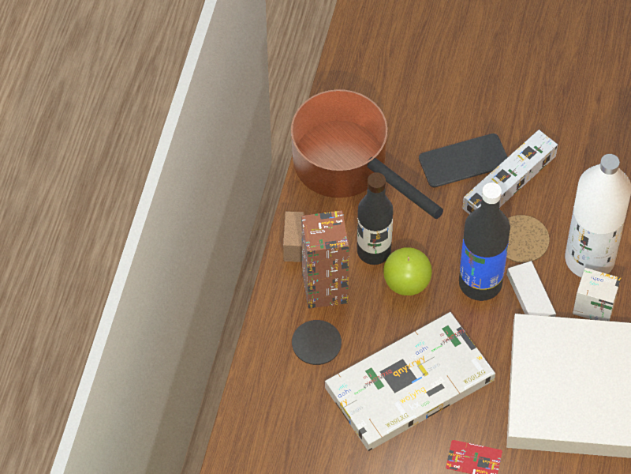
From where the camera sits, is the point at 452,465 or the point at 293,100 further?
the point at 293,100

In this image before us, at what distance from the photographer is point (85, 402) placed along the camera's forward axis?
351.9 cm

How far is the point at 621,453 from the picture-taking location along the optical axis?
3.627m

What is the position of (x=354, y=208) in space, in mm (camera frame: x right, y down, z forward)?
(69, -50, 3887)

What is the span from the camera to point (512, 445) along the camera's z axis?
11.942 feet

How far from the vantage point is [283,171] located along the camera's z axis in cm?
494.9

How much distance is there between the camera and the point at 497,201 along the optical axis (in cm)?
355.6

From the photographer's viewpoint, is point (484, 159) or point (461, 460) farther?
point (484, 159)

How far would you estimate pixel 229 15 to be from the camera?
4078mm

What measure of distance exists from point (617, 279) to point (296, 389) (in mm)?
576

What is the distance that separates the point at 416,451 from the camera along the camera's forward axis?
11.969 feet

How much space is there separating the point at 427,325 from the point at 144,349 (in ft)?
1.734

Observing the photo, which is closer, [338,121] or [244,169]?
[338,121]

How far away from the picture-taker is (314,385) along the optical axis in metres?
3.711

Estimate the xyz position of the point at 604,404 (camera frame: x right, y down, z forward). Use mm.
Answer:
(479, 277, 3641)

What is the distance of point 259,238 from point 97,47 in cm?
64.3

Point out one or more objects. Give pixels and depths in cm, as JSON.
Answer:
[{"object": "bottle", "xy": [484, 247], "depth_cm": 363.5}]

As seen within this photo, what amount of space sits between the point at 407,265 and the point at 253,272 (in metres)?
1.116
